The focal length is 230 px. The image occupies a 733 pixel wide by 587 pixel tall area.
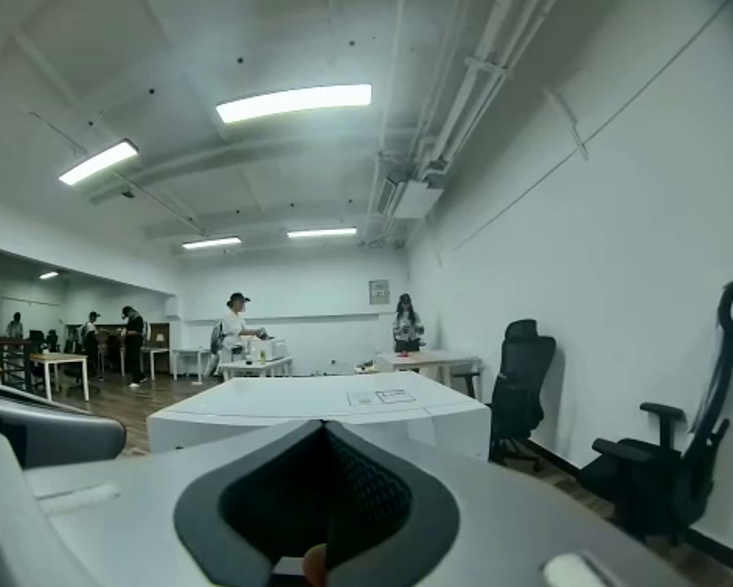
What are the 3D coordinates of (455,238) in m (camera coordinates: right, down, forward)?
(1.230, -0.755, 3.181)

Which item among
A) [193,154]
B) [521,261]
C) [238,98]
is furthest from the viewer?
[193,154]

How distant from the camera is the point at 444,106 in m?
2.18

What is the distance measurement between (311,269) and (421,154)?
11.629ft

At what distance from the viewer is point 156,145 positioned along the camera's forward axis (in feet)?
6.91

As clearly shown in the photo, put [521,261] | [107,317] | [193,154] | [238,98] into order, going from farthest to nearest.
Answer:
[107,317], [193,154], [521,261], [238,98]

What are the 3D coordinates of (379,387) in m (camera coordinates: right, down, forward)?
(0.026, 0.163, 0.393)

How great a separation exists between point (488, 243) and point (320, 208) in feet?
9.97

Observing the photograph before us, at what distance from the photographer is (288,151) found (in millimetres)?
2626

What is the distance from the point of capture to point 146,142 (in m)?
1.99

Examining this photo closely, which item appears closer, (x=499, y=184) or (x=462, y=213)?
(x=499, y=184)

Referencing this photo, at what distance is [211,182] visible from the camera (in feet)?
10.05

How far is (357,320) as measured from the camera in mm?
5302

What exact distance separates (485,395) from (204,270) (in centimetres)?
621.2

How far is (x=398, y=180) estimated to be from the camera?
292.6 cm

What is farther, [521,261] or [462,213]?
[462,213]

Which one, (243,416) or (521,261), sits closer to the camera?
(243,416)

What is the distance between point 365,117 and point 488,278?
2290 mm

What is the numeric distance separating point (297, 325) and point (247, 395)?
4998 mm

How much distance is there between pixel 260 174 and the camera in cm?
312.9

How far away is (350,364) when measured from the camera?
5128 mm

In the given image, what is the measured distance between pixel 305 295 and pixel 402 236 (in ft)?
8.58

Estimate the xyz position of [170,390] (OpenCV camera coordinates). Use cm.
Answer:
(-365.9, 182.5, 326.7)
